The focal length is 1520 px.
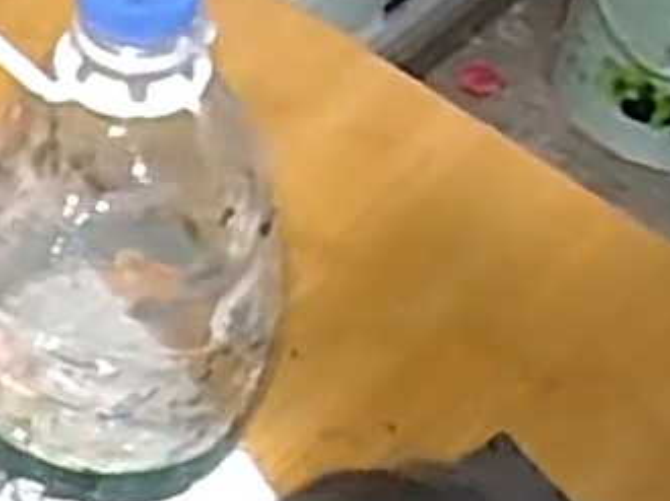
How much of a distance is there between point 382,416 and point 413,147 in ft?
0.417

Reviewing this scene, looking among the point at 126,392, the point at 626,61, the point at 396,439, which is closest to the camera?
the point at 126,392

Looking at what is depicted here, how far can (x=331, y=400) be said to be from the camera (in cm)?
50.6

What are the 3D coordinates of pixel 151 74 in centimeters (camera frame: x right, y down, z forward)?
(-4.7, -4.5, 38.6)

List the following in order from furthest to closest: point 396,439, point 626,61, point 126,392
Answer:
1. point 626,61
2. point 396,439
3. point 126,392

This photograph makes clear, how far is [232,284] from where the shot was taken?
1.379ft

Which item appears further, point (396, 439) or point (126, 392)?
point (396, 439)

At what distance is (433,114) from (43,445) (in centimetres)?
22.8

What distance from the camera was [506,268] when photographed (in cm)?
56.0

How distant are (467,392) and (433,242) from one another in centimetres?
6.7

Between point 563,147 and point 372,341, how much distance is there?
1314 millimetres

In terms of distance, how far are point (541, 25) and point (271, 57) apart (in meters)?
1.322

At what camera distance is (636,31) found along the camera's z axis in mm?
1681

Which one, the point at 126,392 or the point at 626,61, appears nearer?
the point at 126,392

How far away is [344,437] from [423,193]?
4.76 inches

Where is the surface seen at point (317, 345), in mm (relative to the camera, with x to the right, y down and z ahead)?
(-6, 33, 522)

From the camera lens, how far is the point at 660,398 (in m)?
0.535

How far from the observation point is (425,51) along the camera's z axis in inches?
71.39

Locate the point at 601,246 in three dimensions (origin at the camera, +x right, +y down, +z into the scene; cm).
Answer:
(9.7, -0.1, 57.0)

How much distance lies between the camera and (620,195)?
1843 mm

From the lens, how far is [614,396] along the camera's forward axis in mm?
533

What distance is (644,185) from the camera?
1.820 meters
